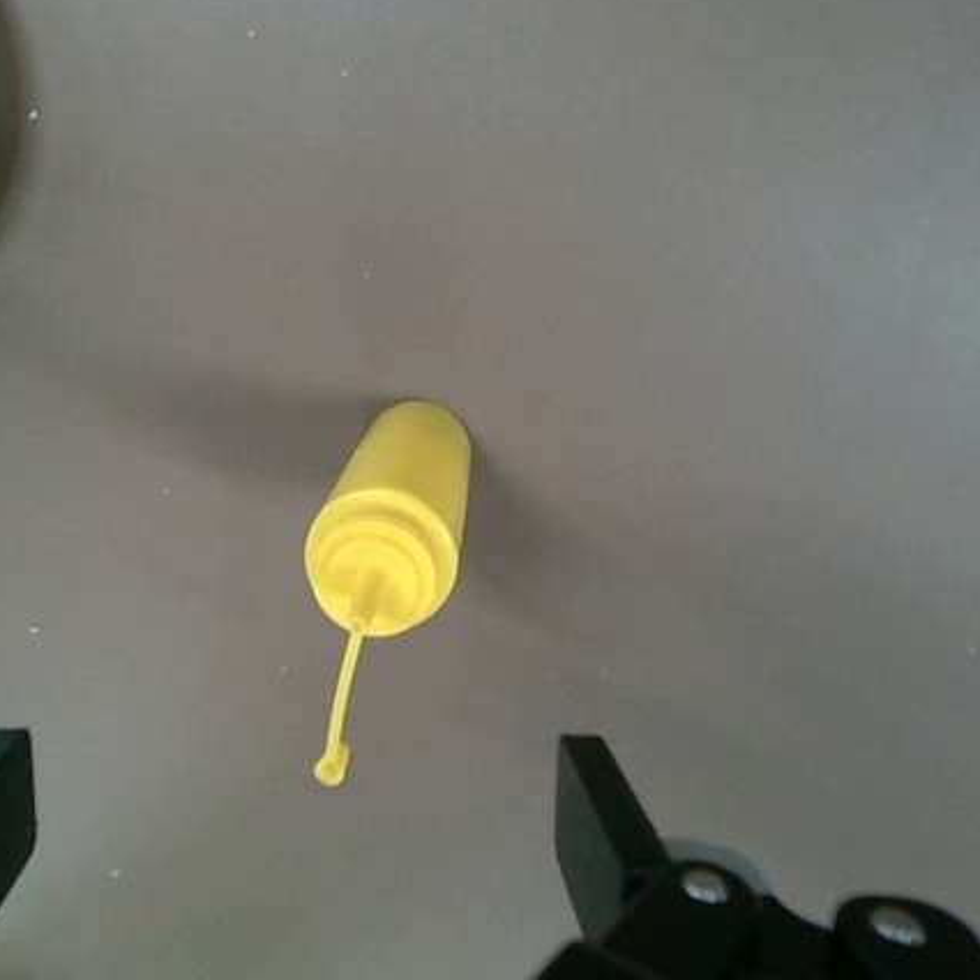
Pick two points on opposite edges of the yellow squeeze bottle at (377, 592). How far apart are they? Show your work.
Physical size ≈ 4.1 cm
Edges: (305, 551), (423, 619)
Size in pixels = √((423 - 305)² + (619 - 551)²) = 136 px
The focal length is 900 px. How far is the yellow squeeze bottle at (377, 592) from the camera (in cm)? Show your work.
Depth = focal length · physical size / size in pixels = 900 · 4.1 / 136 = 27.1 cm
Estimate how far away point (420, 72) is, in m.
0.37
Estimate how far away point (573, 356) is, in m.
0.39
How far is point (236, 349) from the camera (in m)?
0.41
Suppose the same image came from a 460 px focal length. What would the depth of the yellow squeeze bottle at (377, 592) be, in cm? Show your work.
Depth = focal length · physical size / size in pixels = 460 · 4.1 / 136 = 13.9 cm
